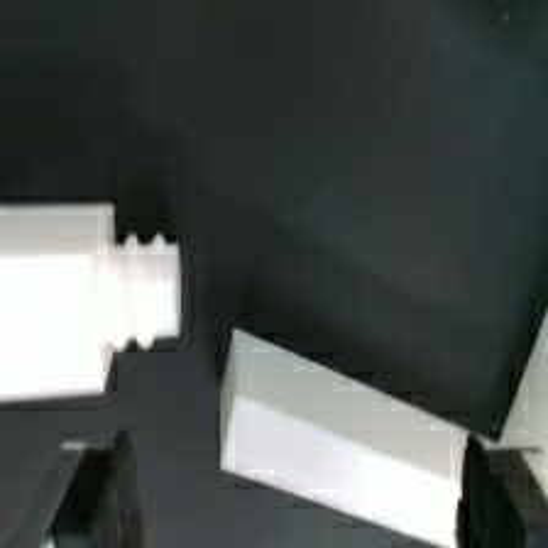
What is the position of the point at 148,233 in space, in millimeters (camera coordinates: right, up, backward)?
(-53, 8, -159)

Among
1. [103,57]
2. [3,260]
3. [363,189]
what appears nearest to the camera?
[3,260]

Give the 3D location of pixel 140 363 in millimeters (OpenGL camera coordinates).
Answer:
(-61, -23, -172)

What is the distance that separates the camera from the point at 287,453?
0.505 feet

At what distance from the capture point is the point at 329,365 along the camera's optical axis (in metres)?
0.185

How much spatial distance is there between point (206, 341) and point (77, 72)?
0.078 metres

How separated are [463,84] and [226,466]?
132 millimetres

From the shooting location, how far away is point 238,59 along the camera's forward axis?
148 millimetres

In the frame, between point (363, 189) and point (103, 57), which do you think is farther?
point (363, 189)

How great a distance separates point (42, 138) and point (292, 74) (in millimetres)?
95

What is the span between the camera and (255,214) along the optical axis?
0.163 meters

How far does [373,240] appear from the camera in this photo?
17.4 centimetres

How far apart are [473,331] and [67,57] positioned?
19.1cm

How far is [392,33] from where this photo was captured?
0.154m

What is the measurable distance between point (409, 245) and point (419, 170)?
2.0 centimetres

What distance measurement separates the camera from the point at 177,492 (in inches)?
7.48

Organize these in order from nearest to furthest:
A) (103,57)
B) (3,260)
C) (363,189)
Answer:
1. (3,260)
2. (103,57)
3. (363,189)

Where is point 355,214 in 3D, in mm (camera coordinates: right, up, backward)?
(34, 14, -170)

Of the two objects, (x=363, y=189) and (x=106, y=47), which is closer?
(x=106, y=47)

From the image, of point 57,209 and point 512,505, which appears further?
point 57,209

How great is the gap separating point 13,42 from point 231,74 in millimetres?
77

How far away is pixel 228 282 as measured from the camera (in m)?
0.169

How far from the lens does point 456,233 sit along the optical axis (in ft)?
0.587
